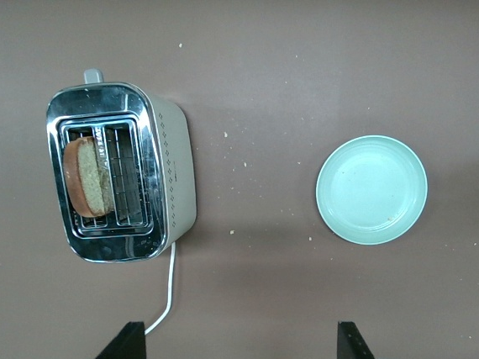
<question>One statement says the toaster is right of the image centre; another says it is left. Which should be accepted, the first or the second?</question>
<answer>the second</answer>
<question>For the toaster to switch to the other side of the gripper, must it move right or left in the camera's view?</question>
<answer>right</answer>
